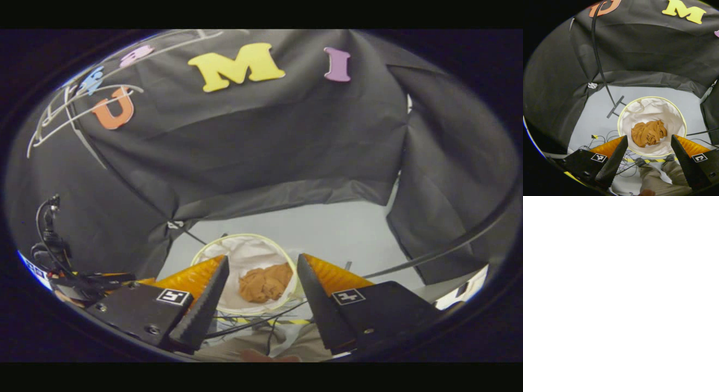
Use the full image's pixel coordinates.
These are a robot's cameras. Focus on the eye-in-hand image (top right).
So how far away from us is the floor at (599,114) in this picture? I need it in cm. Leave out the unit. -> 95.7
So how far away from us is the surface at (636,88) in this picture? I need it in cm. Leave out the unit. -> 106.4
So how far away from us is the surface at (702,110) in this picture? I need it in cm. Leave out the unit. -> 67.8
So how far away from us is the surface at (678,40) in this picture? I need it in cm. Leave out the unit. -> 40.3
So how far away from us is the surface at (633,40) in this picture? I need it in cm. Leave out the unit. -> 52.9
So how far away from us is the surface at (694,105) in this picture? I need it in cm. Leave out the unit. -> 75.7
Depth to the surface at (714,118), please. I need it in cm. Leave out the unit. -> 45.3
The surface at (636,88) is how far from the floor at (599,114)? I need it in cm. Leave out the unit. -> 55.9
